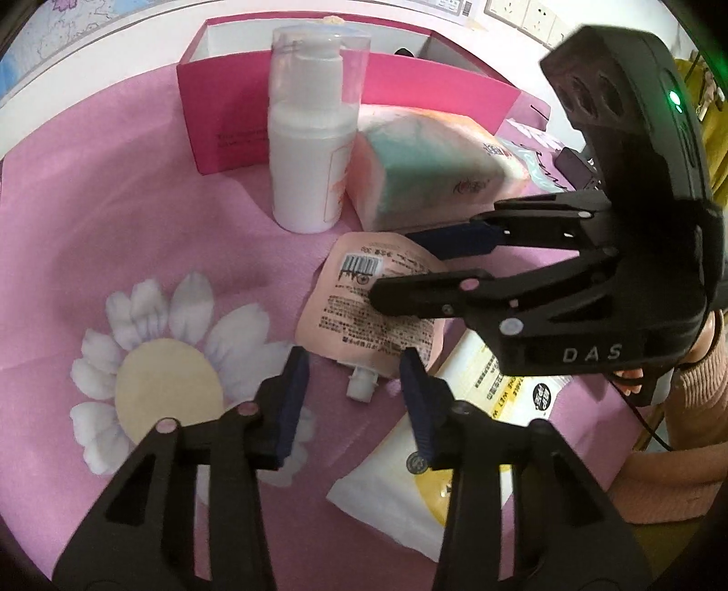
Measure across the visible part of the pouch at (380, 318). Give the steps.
Physical span: about 7.2 cm
Opposite edges: (313, 288), (443, 347)
Span in the image = sqrt((443 - 313)^2 + (347 - 288)^2) = 143 px
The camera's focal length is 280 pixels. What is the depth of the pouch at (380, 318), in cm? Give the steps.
Distance from the camera = focal length * physical span / span in the image = 280 * 7.2 / 143 = 14.1 cm
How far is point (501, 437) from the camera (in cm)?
6.4
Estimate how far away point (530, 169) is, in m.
0.27
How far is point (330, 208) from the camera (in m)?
0.15
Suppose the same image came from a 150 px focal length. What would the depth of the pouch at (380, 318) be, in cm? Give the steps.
Distance from the camera = focal length * physical span / span in the image = 150 * 7.2 / 143 = 7.6 cm
